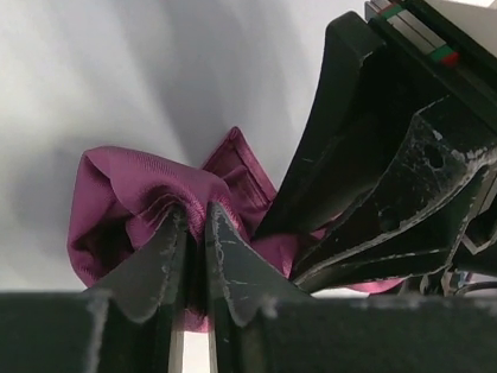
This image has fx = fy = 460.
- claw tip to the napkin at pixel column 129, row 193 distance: 2 cm.
